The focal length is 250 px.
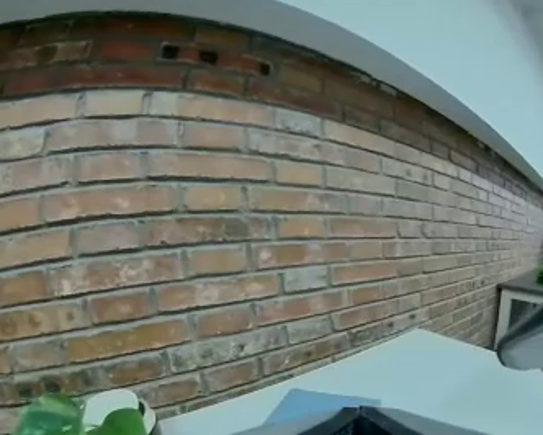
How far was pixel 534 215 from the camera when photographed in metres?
1.24

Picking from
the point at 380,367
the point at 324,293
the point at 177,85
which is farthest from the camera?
the point at 324,293

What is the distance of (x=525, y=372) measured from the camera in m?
0.22

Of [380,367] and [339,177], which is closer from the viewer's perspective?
[380,367]

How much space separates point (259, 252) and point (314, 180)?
20.7cm

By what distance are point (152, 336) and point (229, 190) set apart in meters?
0.30

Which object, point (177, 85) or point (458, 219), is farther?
point (458, 219)

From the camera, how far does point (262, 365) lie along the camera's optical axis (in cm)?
48.4

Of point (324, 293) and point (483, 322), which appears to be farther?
point (483, 322)

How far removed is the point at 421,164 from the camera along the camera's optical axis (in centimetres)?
71.9

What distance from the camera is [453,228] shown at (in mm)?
768

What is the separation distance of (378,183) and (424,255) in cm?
29.8

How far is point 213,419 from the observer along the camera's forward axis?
30.1 centimetres

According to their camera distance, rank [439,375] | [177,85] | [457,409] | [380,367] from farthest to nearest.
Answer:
1. [177,85]
2. [380,367]
3. [439,375]
4. [457,409]

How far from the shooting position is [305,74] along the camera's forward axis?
0.59 meters

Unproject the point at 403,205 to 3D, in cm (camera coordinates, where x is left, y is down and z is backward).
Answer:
(-38.0, -5.2, -67.3)

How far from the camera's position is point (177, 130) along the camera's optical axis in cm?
49.0

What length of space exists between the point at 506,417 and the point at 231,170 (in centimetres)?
63.0

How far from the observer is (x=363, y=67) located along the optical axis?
1.922 feet

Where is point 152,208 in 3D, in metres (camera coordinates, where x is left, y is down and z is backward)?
(0.210, -0.022, -0.462)

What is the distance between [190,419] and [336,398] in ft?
0.75

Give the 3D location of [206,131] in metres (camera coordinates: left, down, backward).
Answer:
(0.127, -0.165, -0.509)

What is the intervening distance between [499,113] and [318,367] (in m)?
1.21
